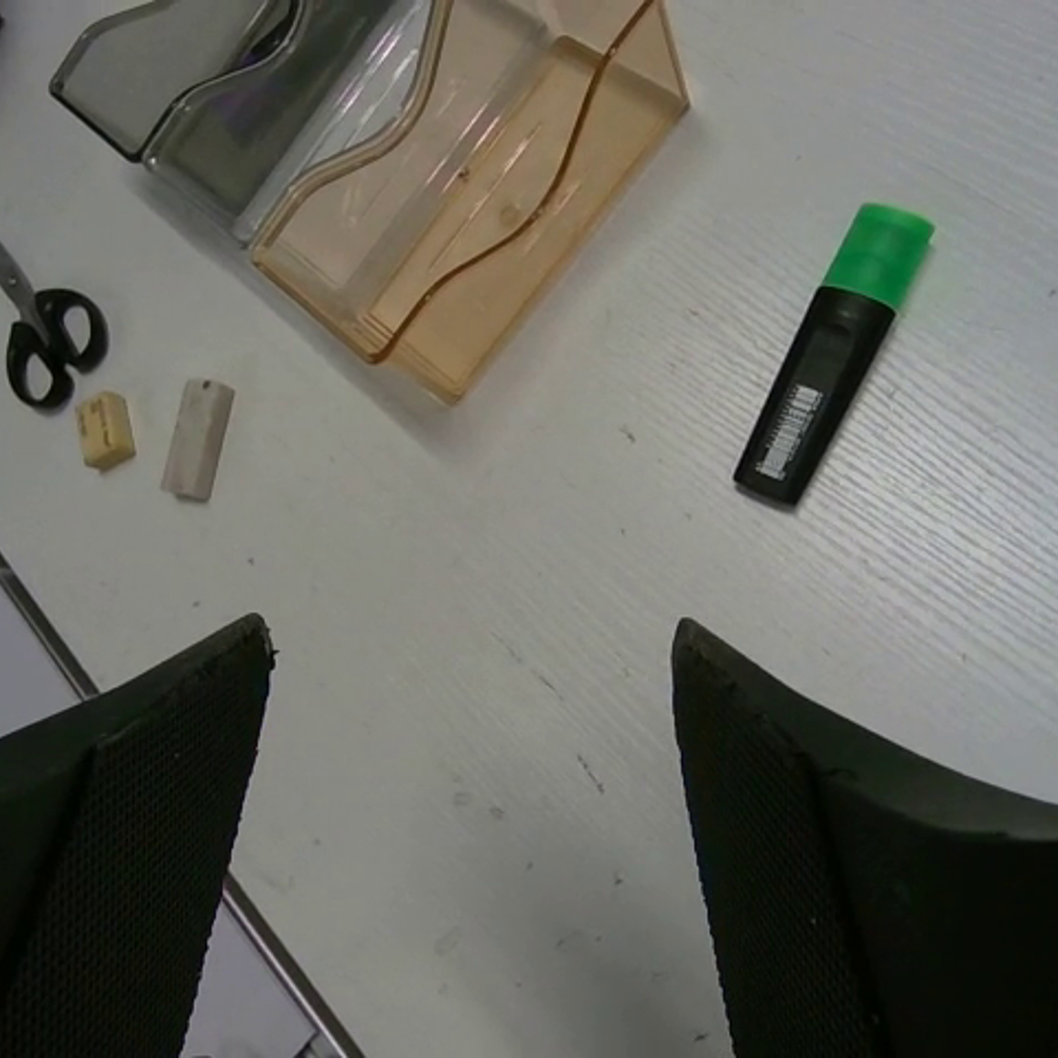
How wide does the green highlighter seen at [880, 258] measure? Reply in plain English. The green highlighter seen at [880, 258] has a width of 2.6cm.
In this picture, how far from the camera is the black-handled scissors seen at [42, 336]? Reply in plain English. Seen from the camera, the black-handled scissors seen at [42, 336] lies at a depth of 45.3cm.
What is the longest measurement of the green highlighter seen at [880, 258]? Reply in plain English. Lengthwise, the green highlighter seen at [880, 258] comes in at around 10.4cm.
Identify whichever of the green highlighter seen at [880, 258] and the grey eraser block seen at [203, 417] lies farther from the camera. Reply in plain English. As for the green highlighter seen at [880, 258] and the grey eraser block seen at [203, 417], the farther away is the grey eraser block.
